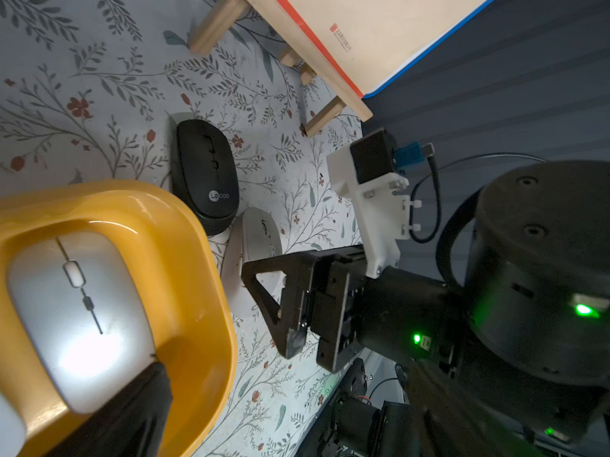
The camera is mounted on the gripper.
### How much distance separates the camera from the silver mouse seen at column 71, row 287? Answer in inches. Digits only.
5.9

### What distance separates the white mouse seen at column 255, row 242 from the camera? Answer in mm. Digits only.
249

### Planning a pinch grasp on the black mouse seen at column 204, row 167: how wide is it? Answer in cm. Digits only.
5.6

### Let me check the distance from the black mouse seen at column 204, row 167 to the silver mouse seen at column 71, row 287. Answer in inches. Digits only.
4.7

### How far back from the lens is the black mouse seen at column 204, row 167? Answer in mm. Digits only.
217

